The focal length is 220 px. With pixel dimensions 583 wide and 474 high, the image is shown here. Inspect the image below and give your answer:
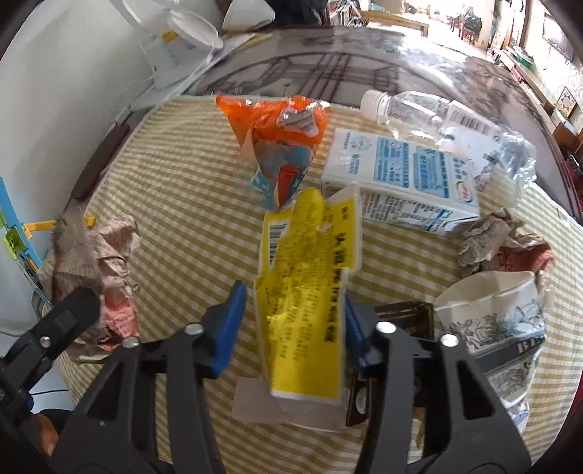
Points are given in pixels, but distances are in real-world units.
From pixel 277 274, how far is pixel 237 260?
53 mm

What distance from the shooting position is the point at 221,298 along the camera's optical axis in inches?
5.92

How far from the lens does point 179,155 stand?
0.749 ft

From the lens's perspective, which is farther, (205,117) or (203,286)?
(205,117)

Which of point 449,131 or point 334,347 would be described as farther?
point 449,131

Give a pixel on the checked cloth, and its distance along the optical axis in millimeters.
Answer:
[190, 204], 192 millimeters

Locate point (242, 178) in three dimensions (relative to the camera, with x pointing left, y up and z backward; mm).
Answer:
(42, 45, -193)

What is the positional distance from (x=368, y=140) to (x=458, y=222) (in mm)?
84

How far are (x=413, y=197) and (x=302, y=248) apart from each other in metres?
0.073

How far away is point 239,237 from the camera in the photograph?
16.8 cm

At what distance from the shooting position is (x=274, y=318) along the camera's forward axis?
10.1 cm

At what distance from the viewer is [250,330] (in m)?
0.137

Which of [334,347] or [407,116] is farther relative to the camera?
[407,116]

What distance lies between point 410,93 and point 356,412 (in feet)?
0.820

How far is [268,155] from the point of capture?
15.2cm

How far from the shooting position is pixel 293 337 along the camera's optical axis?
0.093m

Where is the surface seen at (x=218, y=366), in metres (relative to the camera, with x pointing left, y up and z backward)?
(0.025, -0.048, -0.065)

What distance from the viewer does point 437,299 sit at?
0.399 feet
